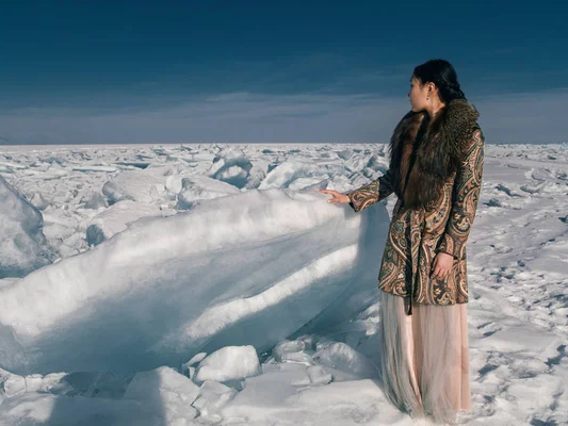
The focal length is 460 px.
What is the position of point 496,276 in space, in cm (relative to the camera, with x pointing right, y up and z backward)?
(186, -56, -412)

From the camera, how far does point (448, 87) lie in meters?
1.76

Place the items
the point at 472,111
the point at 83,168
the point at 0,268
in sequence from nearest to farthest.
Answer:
the point at 472,111 < the point at 0,268 < the point at 83,168

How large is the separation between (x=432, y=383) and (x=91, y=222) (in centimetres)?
455

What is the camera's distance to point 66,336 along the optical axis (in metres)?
2.08

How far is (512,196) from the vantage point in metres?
8.93

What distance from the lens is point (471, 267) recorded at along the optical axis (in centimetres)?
444

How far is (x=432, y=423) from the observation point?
1.89 metres

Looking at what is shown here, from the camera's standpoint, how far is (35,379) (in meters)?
2.50

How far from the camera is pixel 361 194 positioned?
7.13 feet

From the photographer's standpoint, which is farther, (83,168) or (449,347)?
(83,168)

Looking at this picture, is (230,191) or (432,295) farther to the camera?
(230,191)

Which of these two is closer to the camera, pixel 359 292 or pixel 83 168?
pixel 359 292

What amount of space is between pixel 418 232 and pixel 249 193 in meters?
0.84

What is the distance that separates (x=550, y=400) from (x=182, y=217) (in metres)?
1.84

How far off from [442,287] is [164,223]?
122 cm

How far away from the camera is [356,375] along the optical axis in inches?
87.8

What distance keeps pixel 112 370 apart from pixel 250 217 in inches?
42.6

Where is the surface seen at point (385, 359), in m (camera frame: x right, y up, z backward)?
(0.43, -0.63, -2.00)

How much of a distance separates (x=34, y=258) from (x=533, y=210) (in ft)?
23.6

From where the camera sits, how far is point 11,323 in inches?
76.1

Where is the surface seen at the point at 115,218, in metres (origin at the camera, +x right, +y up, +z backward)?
(-2.00, -0.07, -5.48)

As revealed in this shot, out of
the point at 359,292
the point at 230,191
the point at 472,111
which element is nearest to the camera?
the point at 472,111
